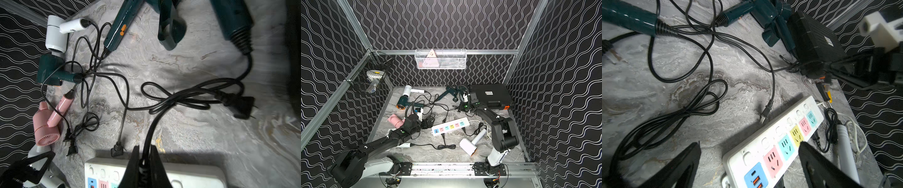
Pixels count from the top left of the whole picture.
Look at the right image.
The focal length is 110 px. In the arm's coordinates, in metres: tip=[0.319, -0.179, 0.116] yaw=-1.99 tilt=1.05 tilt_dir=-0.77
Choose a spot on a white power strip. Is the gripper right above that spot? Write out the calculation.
White power strip: pixel (773, 146)
Spot straight below the gripper: (717, 148)
Error right in the picture: about 0.093 m
Error up in the picture: about 0.002 m
Picture right, in the arm's axes = (cos(yaw), sin(yaw)) = (cos(-1.99), sin(-1.99)) = (-0.407, -0.913)
Picture up, in the arm's axes = (-sin(yaw), cos(yaw)) = (0.913, -0.407)
Move = error right * picture right + error up * picture up = 0.093 * (-0.407, -0.913) + 0.002 * (0.913, -0.407) = (-0.036, -0.086) m
Target = tip + move = (0.319, -0.179) + (-0.036, -0.086) = (0.283, -0.265) m
Length of the move = sqrt((-0.036)^2 + (-0.086)^2) = 0.093 m
Lined up (within 0.02 m)? 0.093 >= 0.02, so no
